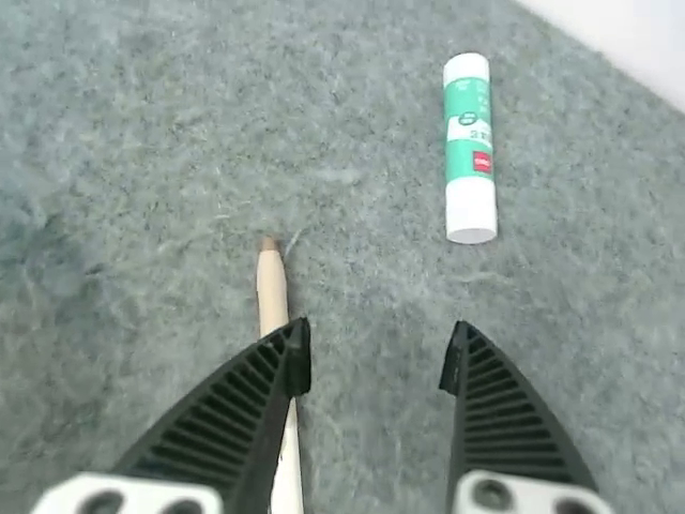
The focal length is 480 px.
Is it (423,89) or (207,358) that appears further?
(423,89)

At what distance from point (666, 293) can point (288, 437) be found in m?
0.175

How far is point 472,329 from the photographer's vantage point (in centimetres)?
12.7

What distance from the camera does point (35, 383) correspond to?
0.553 feet

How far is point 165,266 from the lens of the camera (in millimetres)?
186

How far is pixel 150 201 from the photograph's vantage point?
0.193 metres

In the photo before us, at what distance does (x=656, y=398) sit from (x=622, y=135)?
0.124 m

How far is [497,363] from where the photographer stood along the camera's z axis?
0.113 meters

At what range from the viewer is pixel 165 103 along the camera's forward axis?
0.678ft

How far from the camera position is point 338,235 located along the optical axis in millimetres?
200

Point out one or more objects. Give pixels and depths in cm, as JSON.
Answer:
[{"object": "pencil", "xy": [274, 284], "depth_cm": 18.2}, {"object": "glue stick", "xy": [470, 151], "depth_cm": 20.2}, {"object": "grey mat", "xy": [128, 130], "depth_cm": 20.1}]

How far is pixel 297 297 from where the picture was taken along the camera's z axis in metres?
0.190

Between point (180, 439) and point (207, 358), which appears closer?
point (180, 439)

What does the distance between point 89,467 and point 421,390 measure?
119 mm

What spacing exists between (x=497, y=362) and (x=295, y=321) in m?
0.052

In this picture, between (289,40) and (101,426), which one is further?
(289,40)

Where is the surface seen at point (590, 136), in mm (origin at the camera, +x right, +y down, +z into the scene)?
(115, -59, 235)

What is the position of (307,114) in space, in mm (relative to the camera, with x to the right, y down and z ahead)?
(-20, -64, 215)
